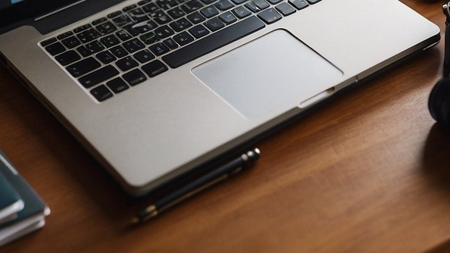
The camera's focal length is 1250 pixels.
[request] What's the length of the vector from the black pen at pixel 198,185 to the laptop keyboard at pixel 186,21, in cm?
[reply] About 18.3 cm, straight-line.
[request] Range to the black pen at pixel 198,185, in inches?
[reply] Approximately 38.2 in.
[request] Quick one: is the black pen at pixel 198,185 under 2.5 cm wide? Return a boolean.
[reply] true
